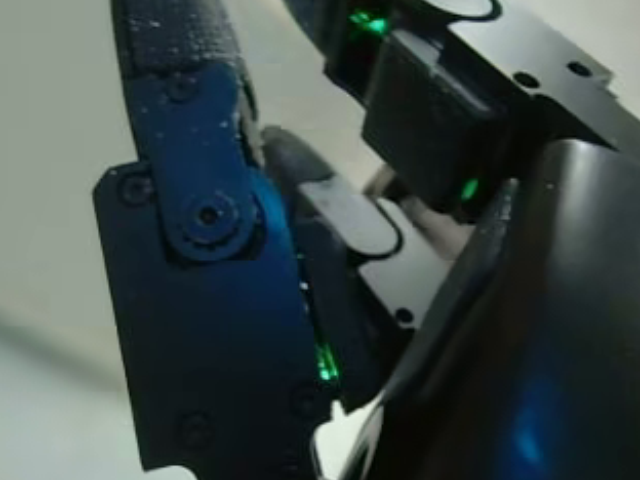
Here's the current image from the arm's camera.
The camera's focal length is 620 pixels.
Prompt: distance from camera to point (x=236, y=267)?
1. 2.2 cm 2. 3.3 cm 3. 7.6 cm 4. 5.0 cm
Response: 3.

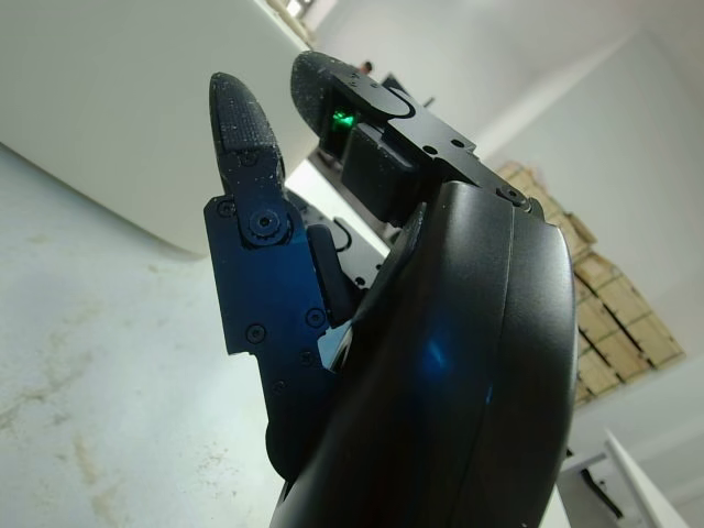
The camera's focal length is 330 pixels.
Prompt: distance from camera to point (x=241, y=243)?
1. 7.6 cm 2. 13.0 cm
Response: 1.

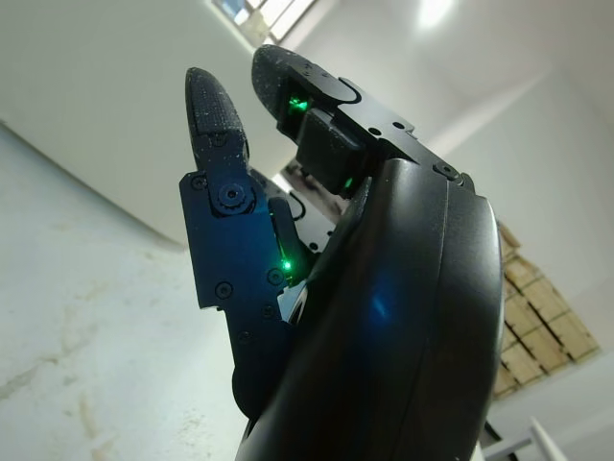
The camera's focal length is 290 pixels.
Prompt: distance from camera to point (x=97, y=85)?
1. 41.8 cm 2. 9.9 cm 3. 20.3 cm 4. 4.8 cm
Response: 3.

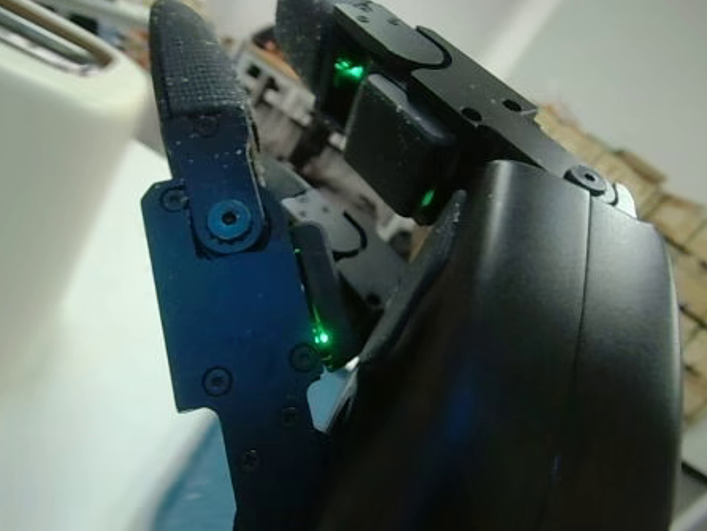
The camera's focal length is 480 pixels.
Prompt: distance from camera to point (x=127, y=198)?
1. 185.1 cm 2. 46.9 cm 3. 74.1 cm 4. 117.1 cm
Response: 2.

